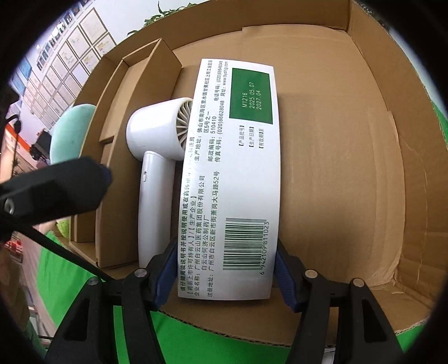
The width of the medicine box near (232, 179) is 0.060 m.
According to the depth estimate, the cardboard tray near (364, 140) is 0.106 m from the camera.
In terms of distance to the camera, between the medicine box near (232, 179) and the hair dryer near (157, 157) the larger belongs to the hair dryer.
